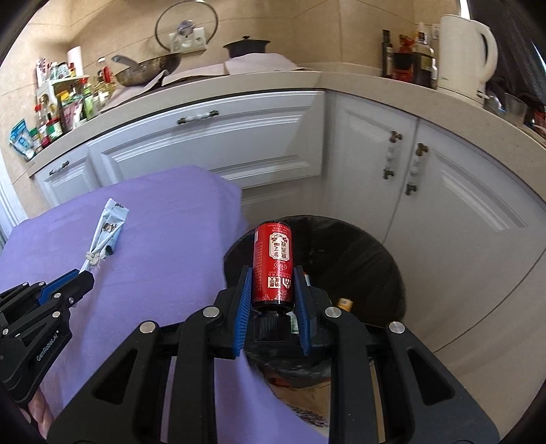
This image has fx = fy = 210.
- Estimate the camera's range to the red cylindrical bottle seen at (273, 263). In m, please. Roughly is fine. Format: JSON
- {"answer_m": 0.11}
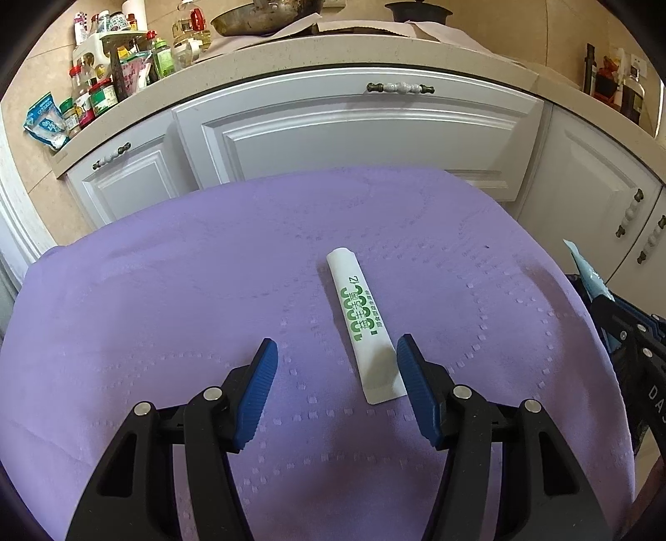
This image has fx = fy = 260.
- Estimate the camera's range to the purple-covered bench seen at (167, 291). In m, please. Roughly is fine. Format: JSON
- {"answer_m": 0.17}
